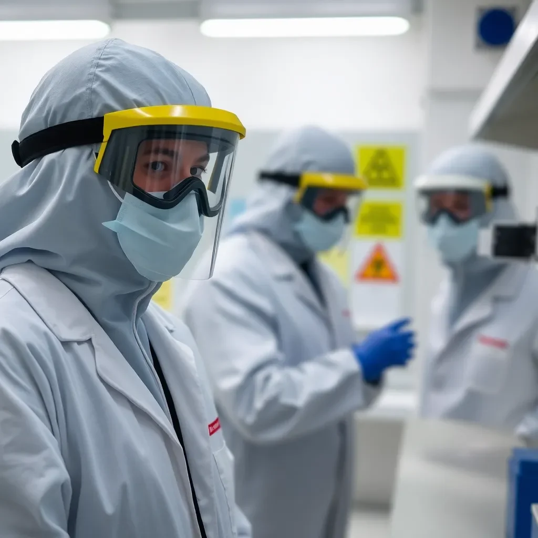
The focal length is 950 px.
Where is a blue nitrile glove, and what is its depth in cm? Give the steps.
Pixel: (384, 350)
Edge pixels: (361, 369), (410, 320)
Apparent size = √((410 - 361)² + (369 - 320)²) = 69 px
Physical size ≈ 12.4 cm
Depth = focal length × physical size / apparent size = 950 × 12.4 / 69 = 170.7 cm
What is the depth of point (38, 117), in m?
1.15
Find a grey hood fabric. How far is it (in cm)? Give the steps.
Pixel: (500, 211)
Edge pixels: (452, 324), (476, 145)
Apparent size = √((476 - 452)² + (324 - 145)²) = 181 px
Physical size ≈ 37.3 cm
Depth = focal length × physical size / apparent size = 950 × 37.3 / 181 = 195.8 cm
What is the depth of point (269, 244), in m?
1.79
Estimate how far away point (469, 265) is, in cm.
195.3
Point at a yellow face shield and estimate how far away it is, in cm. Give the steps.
Pixel: (157, 161)
Edge pixels: (15, 142), (228, 185)
Apparent size = √((228 - 15)² + (185 - 142)²) = 217 px
Physical size ≈ 26.5 cm
Depth = focal length × physical size / apparent size = 950 × 26.5 / 217 = 116.0 cm
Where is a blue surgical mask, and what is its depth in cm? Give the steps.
Pixel: (157, 235)
Edge pixels: (103, 223), (198, 240)
Apparent size = √((198 - 103)² + (240 - 223)²) = 97 px
Physical size ≈ 11.9 cm
Depth = focal length × physical size / apparent size = 950 × 11.9 / 97 = 116.5 cm
